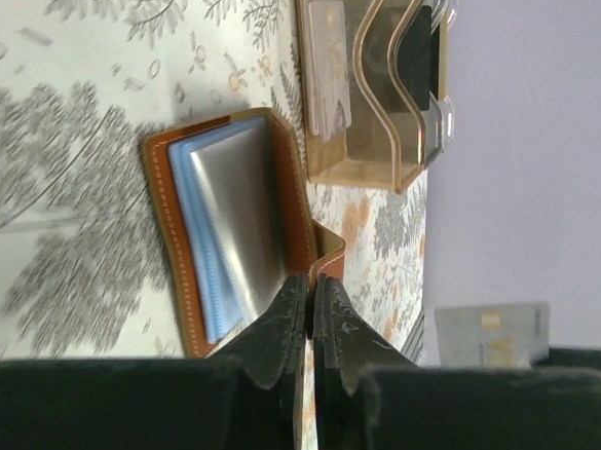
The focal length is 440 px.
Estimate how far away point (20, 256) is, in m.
0.127
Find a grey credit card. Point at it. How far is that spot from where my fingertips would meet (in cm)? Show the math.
Where the fingertips would meet: at (312, 287), depth ≈ 14.9 cm
Grey credit card: at (491, 335), depth ≈ 22.3 cm
Forward = object depth − fingertip depth = 22.3 − 14.9 = 7.4 cm
Right of the fingertips ≈ 8.9 cm
Down from the fingertips ≈ 3.4 cm
Distance = √(forward² + right² + down²) = √(7.4² + 8.9² + 3.4²) = 12.1 cm
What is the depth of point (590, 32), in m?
0.603
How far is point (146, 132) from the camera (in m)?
0.166
